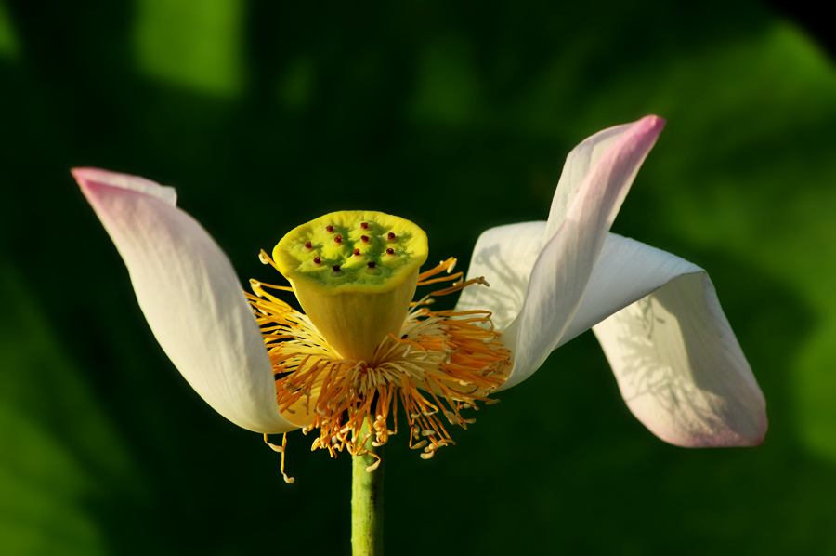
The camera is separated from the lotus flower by twenty-eight centimetres.
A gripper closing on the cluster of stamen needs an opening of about six centimetres.
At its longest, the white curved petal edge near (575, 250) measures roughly six centimetres.
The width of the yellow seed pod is four centimetres.
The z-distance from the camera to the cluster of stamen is twenty-seven centimetres.
